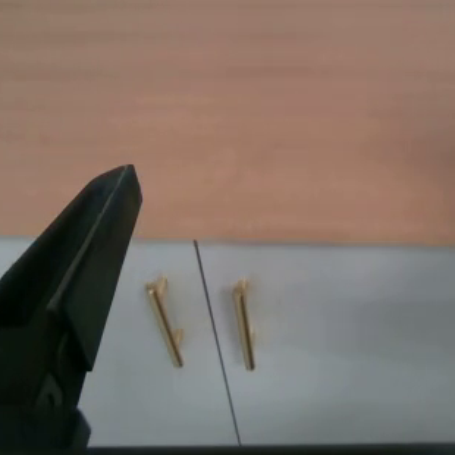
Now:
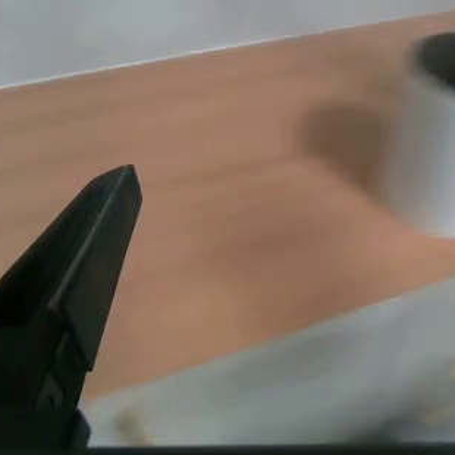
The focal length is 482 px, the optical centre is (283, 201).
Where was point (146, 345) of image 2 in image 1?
[290, 197]
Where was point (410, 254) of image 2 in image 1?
out of view
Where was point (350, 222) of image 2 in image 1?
out of view
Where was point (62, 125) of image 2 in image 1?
[260, 13]
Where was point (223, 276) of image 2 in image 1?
[396, 160]
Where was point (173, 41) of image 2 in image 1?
out of view
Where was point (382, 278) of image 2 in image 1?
out of view
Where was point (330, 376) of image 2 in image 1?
out of view
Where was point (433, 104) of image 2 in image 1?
out of view
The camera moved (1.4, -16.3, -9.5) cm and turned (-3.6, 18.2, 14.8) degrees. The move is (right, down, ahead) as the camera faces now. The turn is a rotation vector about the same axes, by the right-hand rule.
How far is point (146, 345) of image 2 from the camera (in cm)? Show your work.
Match in image 1: (290, 197)
Lens distortion: small
With the camera's turn undone = (290, 197) rotated by (3.6, -18.2, -14.8) degrees = (128, 185)
Parallax in y = 185 - 345 = -160 px
Pixels from centre = 185 - 201 = -16 px
Depth = (focal length * move down - pixels from centre * move ahead) / parallax = (482 * (-16.3) - (-16) * (-9.5)) / (-160) = (-7856.6 - 152) / (-160) = -8008.6 / (-160) = 50.1 cm
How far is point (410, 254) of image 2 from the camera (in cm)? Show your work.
Match in image 1: out of view, so can't triangulate
Estimated depth ≈ 59.6 cm
